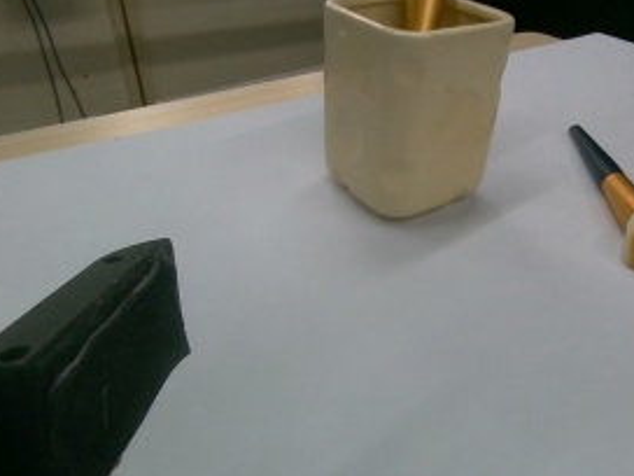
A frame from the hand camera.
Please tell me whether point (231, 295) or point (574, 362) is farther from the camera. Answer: Point (231, 295).
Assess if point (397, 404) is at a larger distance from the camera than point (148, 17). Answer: No.
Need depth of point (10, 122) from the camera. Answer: 1.302 m.
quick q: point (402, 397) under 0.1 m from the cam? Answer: No.
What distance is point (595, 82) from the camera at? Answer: 0.477 m.
